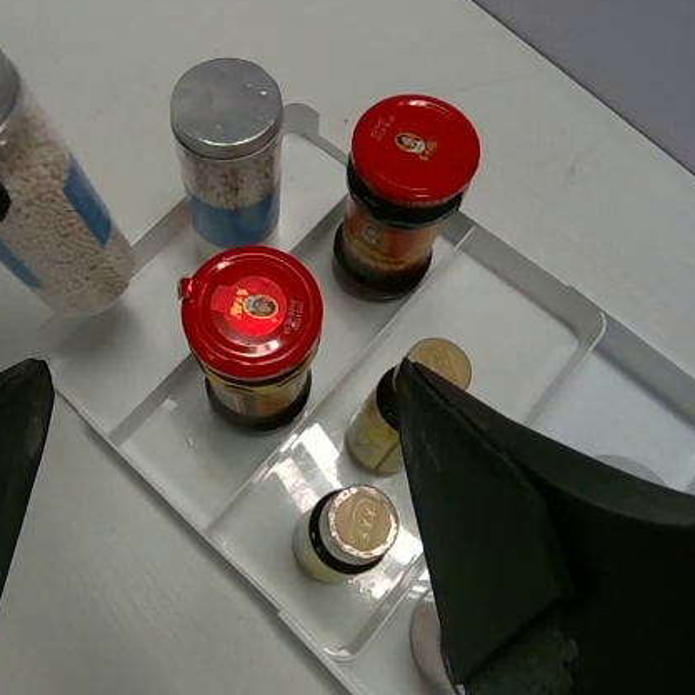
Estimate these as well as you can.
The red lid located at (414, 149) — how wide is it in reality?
~2.5 inches.
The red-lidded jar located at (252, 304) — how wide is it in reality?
~2.4 inches.
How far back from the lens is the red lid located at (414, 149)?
~13.2 inches.
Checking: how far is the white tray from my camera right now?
~16.8 inches.
